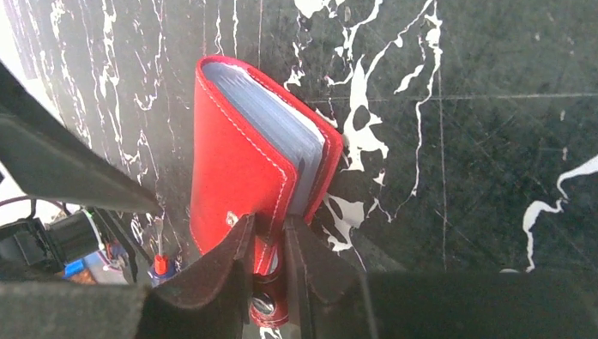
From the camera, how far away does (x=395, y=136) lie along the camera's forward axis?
12.4cm

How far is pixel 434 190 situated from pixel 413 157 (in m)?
0.01

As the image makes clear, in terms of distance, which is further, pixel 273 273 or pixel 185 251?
pixel 185 251

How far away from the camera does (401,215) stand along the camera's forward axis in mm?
134

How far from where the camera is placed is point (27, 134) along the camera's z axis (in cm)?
15.7

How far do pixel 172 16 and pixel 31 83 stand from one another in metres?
0.48

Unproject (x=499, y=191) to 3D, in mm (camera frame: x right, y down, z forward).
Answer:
(56, 6, 107)

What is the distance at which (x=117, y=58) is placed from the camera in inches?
10.50

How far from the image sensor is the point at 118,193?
183 millimetres

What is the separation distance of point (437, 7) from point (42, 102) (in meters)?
0.57

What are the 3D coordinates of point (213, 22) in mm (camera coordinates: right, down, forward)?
(-40, -68, 171)

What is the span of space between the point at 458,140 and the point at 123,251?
47.0cm

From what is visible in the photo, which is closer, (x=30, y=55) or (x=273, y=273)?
(x=273, y=273)

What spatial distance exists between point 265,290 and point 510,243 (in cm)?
8.1

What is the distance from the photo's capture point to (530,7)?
0.09 meters

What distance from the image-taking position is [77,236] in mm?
482

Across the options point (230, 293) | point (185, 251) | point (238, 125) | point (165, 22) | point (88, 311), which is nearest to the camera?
point (88, 311)

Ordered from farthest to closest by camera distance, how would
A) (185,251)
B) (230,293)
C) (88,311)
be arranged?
(185,251) > (230,293) > (88,311)

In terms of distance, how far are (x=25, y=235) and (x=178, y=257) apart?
0.818 ft

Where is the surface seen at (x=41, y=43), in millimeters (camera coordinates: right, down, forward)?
(-301, -148, 413)

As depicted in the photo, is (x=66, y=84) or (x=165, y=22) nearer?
(x=165, y=22)

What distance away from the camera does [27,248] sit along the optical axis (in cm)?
42.9

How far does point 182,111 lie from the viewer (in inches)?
8.77
